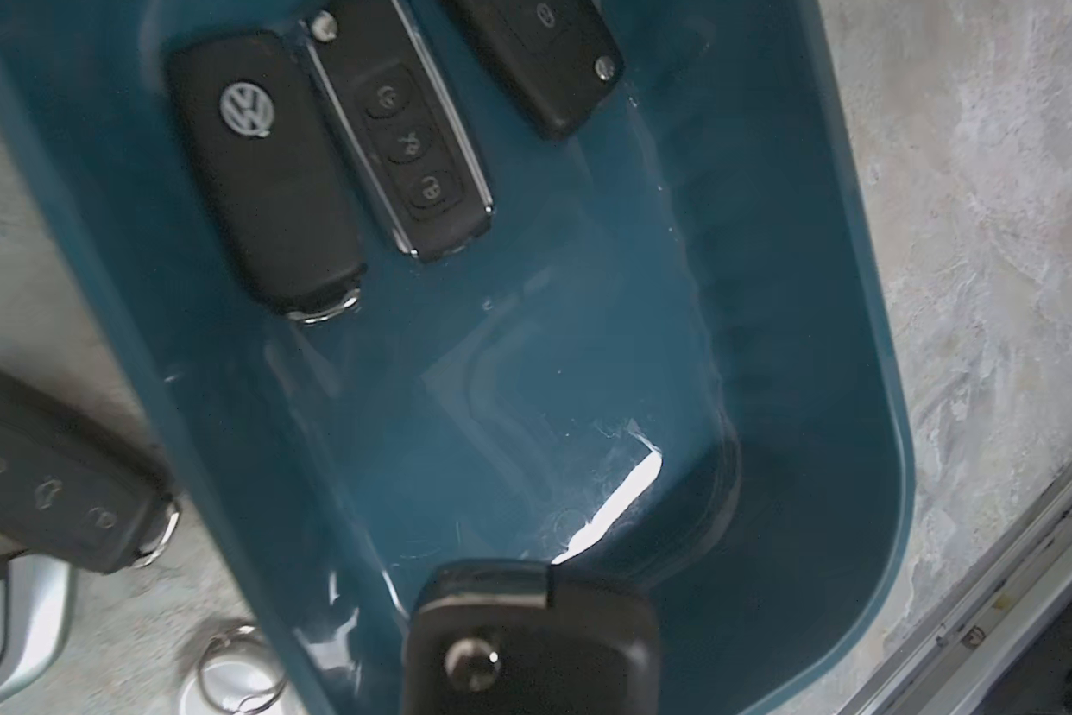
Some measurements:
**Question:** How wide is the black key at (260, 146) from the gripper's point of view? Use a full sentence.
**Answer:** The black key at (260, 146) is roughly 3.3 cm across.

